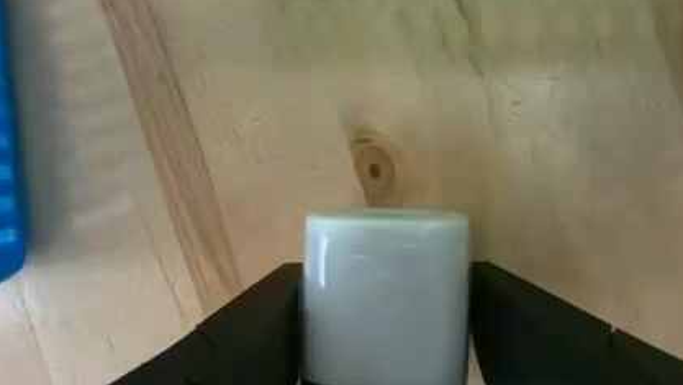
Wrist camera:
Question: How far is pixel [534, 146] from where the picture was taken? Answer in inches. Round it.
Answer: That's 4 in.

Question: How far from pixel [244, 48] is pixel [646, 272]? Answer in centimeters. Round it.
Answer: Roughly 9 cm.

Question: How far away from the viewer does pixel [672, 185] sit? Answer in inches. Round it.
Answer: Depth: 4 in.

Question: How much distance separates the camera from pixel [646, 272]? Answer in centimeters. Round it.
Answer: It's 10 cm away.

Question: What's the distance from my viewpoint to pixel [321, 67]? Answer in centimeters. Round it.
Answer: I'd estimate 11 cm.

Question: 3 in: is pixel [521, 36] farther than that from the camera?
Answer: yes

